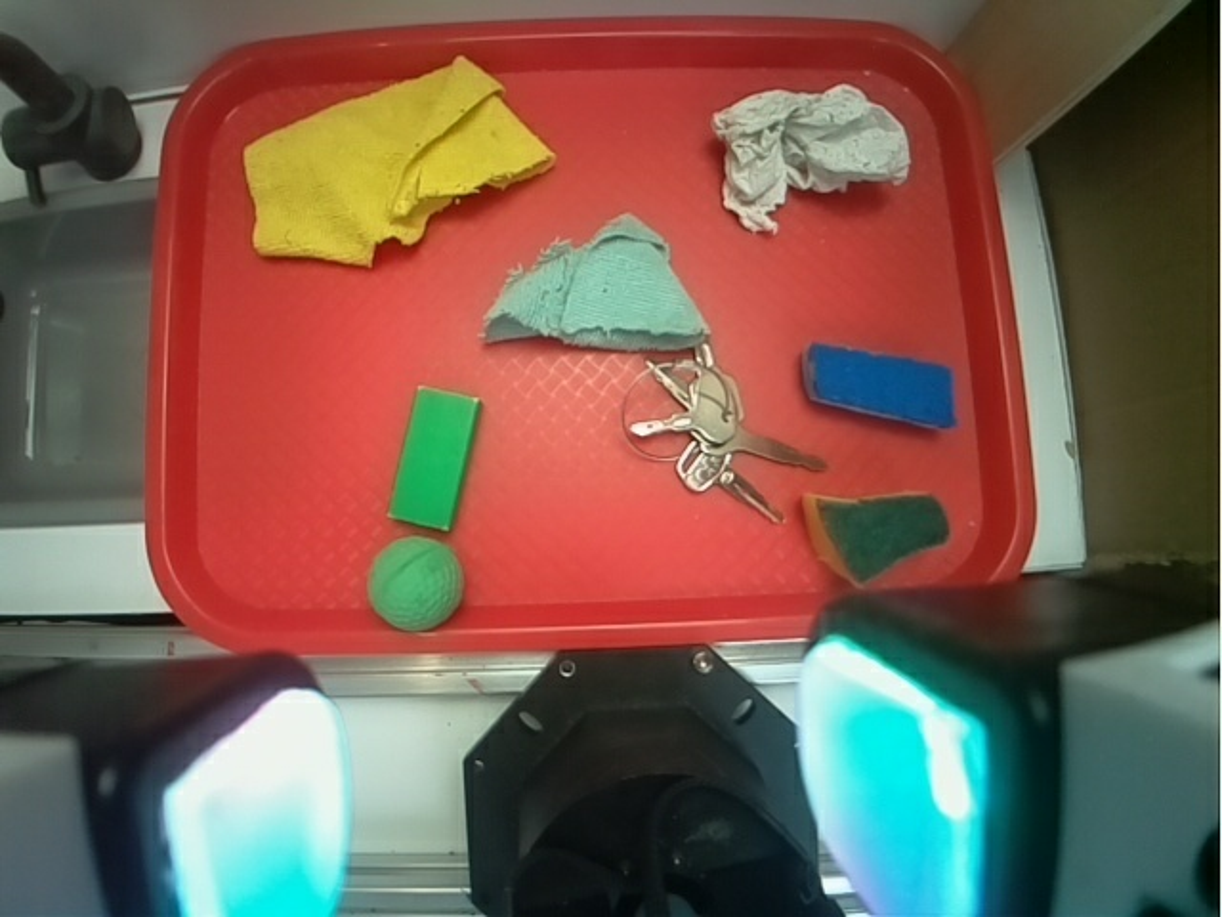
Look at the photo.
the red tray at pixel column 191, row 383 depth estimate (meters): 0.293
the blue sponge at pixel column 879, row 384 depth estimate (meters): 0.279
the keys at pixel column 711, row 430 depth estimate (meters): 0.293
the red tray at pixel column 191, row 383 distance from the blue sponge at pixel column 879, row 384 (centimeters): 32.0
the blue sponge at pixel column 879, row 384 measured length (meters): 0.071
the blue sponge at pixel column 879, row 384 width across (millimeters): 29
